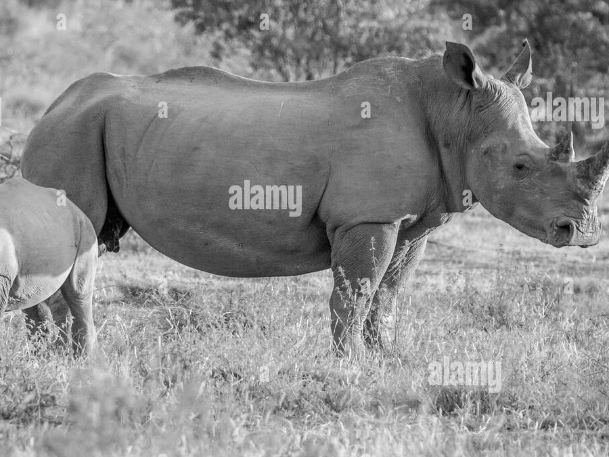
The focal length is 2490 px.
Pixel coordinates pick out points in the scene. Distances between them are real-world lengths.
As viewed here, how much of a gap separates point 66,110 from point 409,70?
2.19 m

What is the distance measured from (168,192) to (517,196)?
2119 millimetres

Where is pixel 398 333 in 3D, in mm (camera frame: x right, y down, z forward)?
(558, 620, 14721)

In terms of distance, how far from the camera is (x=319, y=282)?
19.8 metres

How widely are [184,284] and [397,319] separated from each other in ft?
14.5

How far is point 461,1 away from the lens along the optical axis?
41080mm

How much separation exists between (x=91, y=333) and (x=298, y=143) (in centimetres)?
162

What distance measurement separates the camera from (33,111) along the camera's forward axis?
126 ft

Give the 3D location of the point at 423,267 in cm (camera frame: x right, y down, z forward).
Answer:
(105, 34, 2196)

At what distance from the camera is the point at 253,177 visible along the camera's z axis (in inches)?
566

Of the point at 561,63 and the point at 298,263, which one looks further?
the point at 561,63

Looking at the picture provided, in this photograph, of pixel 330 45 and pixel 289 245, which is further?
pixel 330 45

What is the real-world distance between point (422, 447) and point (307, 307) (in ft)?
19.9

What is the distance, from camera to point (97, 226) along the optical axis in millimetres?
15302

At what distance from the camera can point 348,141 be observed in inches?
563

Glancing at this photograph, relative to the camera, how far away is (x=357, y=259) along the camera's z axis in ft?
46.1

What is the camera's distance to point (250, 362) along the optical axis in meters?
13.4

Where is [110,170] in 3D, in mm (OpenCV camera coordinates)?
(-1188, -357, 15233)

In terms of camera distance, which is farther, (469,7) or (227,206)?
(469,7)

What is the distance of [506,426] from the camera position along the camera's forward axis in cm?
1256

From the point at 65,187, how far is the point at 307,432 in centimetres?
379

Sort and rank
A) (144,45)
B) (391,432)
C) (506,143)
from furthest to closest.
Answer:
(144,45)
(506,143)
(391,432)

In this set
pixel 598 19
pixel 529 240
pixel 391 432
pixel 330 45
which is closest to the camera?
pixel 391 432
